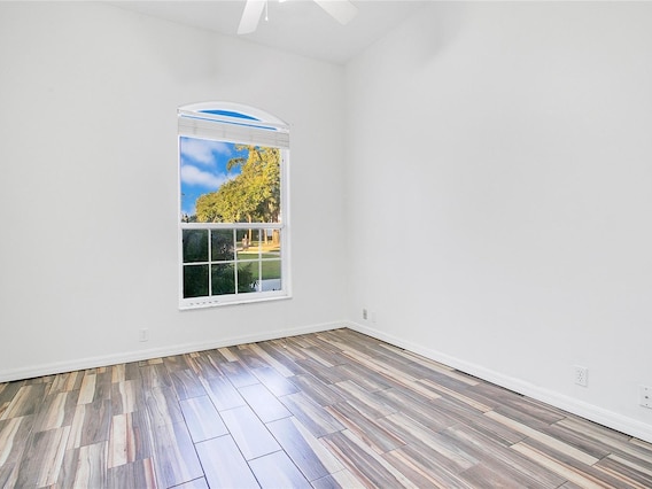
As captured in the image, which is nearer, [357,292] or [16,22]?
[16,22]

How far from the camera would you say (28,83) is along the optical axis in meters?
2.93

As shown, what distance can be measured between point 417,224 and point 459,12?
173cm

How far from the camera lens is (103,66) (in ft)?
10.4

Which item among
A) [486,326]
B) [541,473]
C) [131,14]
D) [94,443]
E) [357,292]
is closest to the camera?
[541,473]

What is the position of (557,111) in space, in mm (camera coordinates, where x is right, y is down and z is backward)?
(1442, -827, -2304)

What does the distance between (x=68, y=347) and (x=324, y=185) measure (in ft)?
9.32

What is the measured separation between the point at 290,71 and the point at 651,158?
3302 millimetres

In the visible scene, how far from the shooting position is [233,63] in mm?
3733

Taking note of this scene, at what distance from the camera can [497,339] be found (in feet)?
8.88

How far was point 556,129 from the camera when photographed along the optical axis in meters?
2.31

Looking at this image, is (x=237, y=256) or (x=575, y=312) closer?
(x=575, y=312)

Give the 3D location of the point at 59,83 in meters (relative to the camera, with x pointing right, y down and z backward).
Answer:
(-2.14, -1.30, -3.03)

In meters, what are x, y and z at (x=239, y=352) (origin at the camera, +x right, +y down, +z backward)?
(-0.81, 1.02, -3.53)

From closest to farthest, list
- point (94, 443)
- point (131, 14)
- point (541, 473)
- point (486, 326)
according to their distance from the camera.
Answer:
point (541, 473) < point (94, 443) < point (486, 326) < point (131, 14)

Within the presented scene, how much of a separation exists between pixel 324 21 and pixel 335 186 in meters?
1.66

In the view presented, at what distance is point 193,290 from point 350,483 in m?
2.59

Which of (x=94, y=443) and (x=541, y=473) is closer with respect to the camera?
(x=541, y=473)

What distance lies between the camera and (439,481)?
5.42ft

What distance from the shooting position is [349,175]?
4.32 m

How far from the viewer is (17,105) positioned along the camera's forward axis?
2.91 metres

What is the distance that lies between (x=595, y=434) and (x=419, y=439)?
0.97 metres

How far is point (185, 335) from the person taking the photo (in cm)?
354
